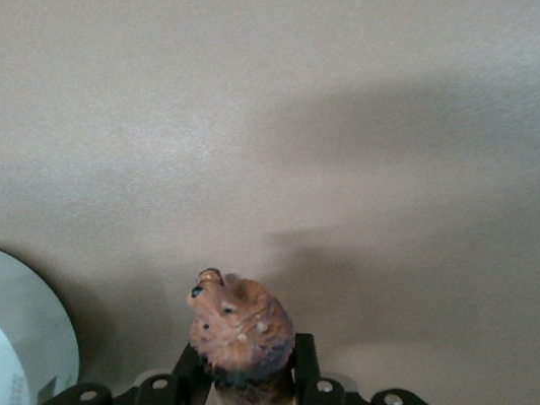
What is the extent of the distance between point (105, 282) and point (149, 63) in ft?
0.35

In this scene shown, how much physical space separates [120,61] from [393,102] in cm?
12.1

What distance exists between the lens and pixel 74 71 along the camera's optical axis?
0.18 m

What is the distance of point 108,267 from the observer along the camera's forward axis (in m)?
0.20

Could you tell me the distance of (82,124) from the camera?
0.18 metres

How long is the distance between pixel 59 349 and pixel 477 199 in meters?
0.21

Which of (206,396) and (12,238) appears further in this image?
(12,238)

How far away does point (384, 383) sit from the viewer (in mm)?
189

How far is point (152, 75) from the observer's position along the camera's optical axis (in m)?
0.18

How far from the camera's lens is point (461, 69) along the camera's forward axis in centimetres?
16.3

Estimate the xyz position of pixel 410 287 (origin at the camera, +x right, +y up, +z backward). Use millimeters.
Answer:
(66, -40, -180)

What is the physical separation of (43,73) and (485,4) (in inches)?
7.56

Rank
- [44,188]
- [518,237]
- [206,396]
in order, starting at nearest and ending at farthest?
1. [206,396]
2. [518,237]
3. [44,188]

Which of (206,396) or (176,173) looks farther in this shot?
(176,173)

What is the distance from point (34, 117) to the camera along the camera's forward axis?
0.613ft

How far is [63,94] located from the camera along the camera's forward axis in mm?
183

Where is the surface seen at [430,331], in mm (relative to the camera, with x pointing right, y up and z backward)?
(77, -62, -183)
